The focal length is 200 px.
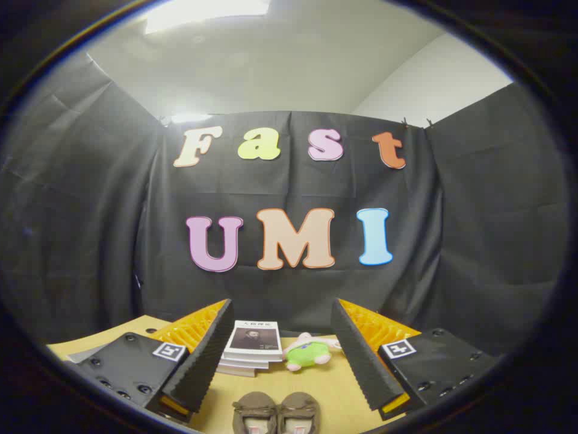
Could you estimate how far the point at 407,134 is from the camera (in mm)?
970

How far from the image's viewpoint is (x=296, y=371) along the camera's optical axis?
1.389 ft

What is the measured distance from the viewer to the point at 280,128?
107.5cm

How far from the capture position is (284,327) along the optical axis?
828mm

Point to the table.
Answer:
(330, 386)

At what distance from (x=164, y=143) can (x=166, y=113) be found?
50.5cm

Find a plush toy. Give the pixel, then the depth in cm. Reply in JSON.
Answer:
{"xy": [306, 352], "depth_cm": 44.2}

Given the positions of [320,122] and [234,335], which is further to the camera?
[320,122]

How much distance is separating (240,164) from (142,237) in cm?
73.9

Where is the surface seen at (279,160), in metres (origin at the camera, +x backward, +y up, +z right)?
(-1.032, 0.351, -0.053)

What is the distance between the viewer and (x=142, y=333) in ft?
1.623

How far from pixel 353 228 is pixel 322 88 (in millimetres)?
1546

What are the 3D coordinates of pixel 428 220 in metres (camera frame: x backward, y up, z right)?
(-0.878, -0.015, 0.754)

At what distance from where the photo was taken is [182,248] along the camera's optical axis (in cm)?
92.8

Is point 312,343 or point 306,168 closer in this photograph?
point 312,343

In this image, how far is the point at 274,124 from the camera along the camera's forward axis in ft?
3.567

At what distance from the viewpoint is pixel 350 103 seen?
5.545 feet

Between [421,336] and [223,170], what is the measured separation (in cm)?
112.1

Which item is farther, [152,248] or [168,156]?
[168,156]
